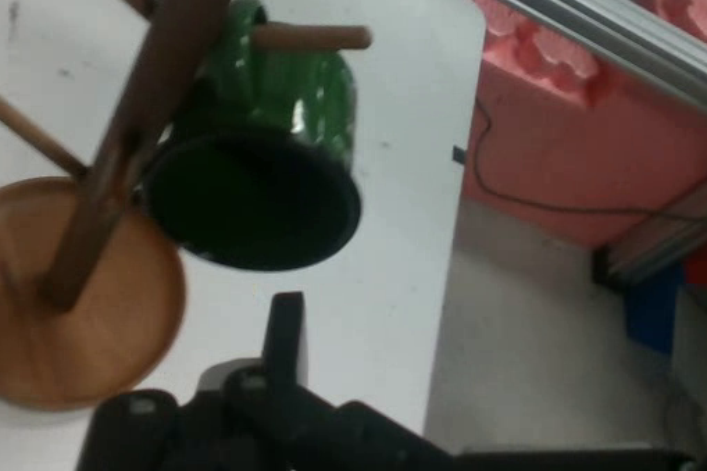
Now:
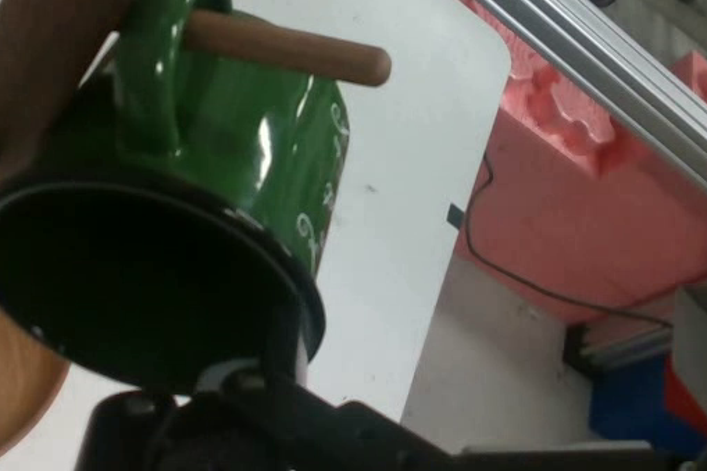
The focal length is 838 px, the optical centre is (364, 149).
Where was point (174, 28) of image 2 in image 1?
[242, 40]
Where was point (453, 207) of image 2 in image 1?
[456, 148]
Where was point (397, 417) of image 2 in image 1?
[440, 317]
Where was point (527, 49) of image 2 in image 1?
[505, 8]
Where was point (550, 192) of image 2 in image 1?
[551, 131]
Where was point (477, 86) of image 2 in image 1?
[459, 48]
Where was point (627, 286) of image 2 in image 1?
[638, 204]
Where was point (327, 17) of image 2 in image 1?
[324, 14]
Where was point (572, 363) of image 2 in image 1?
[602, 282]
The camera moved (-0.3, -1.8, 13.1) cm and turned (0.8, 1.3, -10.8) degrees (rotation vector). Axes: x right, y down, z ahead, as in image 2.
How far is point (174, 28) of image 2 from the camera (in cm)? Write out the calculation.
Same point in image 1: (242, 40)
Lens distortion: small
Corrected for the turn = (242, 40) rotated by (-0.8, -1.3, 10.8) degrees = (244, 29)
Shift in x = 244 - 174 = 70 px
Pixels from centre = 244 - 364 = -120 px
Depth = (focal length * move right - pixels from centre * move ahead) / shift = (838 * (-0.3) - (-120) * 13.1) / 70 = (-251.4 - (-1572)) / 70 = 1320.6 / 70 = 18.9 cm
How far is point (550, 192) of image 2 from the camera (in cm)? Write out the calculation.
Same point in image 1: (551, 131)
Lens distortion: small
Corrected for the turn = (551, 131) rotated by (-0.8, -1.3, 10.8) degrees = (530, 176)
Shift in x = 530 - 550 = -20 px
Pixels from centre = 530 - 364 = 166 px
Depth = (focal length * move right - pixels from centre * move ahead) / shift = (838 * (-0.3) - 166 * 13.1) / (-20) = (-251.4 - 2174.6) / (-20) = -2426 / (-20) = 121.3 cm
